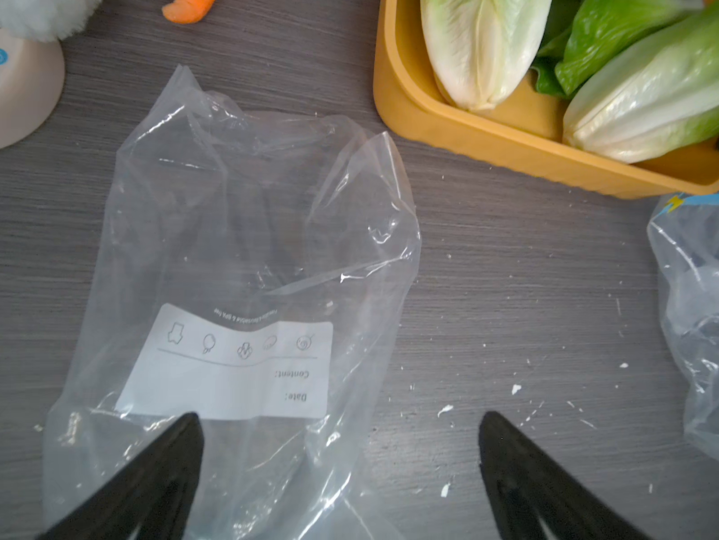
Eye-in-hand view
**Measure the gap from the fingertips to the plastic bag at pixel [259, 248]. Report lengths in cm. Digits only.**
16

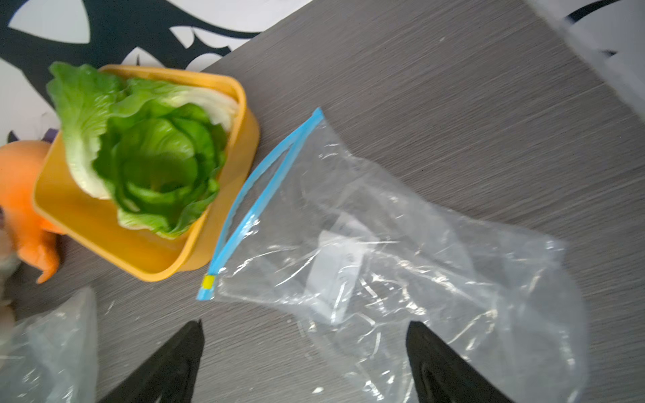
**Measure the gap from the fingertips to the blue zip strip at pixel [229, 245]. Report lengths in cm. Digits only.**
17

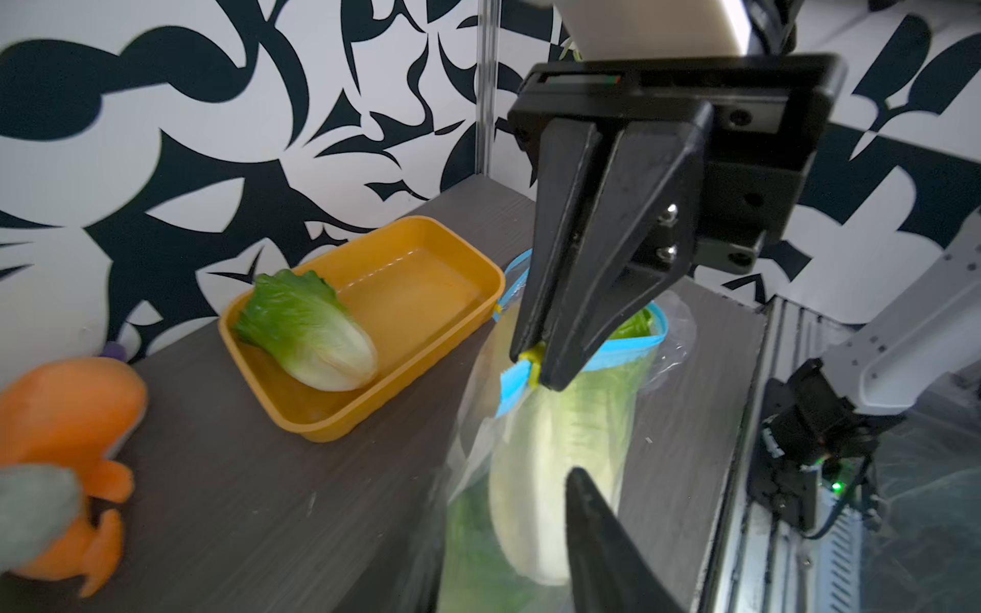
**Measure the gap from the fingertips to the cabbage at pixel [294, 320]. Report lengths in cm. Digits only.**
40

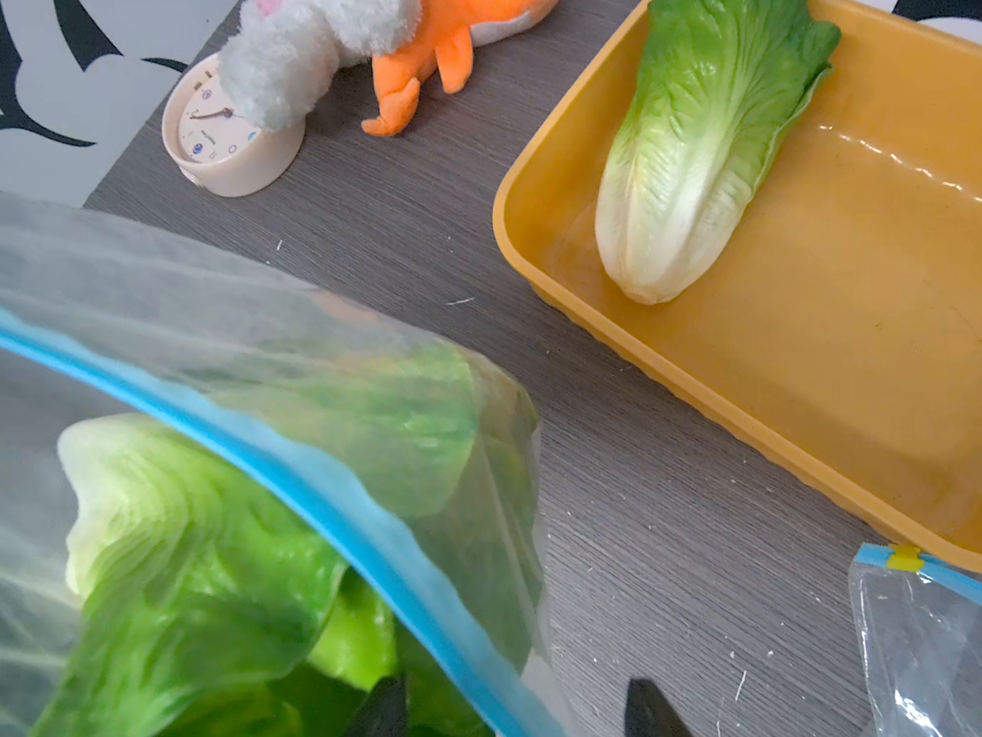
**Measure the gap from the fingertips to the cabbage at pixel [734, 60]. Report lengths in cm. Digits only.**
30

